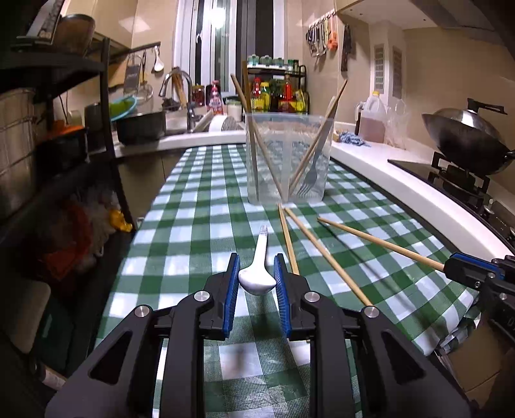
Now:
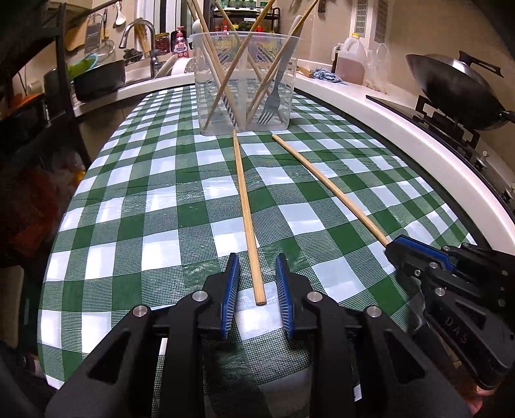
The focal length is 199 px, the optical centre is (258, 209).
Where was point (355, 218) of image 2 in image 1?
[376, 279]
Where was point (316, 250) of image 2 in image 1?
[347, 305]
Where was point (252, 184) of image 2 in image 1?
[299, 254]
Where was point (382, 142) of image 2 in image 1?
[402, 206]
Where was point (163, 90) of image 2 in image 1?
[203, 146]
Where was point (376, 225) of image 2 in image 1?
[392, 283]
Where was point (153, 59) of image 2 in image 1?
[190, 112]
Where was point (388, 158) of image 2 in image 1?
[406, 223]
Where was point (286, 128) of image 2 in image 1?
[321, 200]
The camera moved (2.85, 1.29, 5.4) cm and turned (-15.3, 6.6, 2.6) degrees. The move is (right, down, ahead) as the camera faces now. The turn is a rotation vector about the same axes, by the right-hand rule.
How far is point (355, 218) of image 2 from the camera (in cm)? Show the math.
In image 1: (376, 279)
Lens distortion: too large to triangulate
Estimated depth ≈ 16.5 cm
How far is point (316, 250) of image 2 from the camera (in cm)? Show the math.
In image 1: (347, 305)
Lens distortion: too large to triangulate
Estimated depth ≈ 13.7 cm
